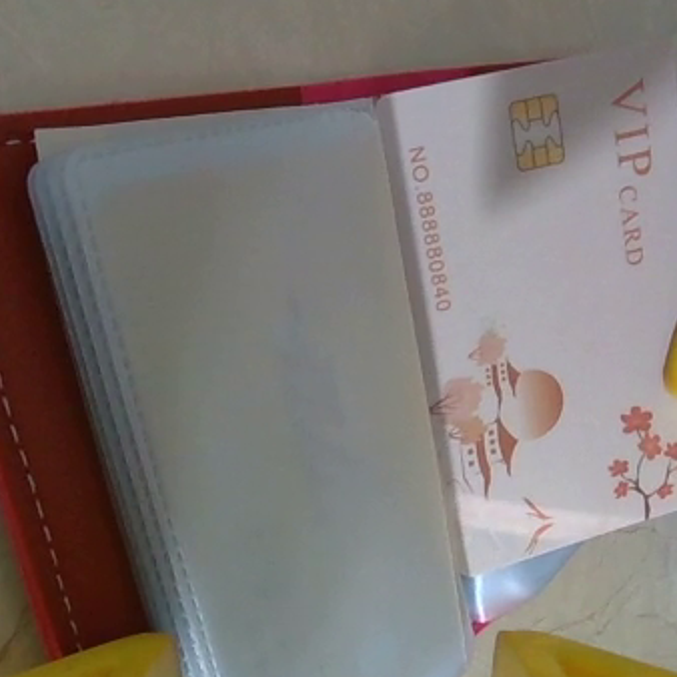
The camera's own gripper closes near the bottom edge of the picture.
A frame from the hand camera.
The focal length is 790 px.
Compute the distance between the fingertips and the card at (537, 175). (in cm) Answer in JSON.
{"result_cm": 8.5}
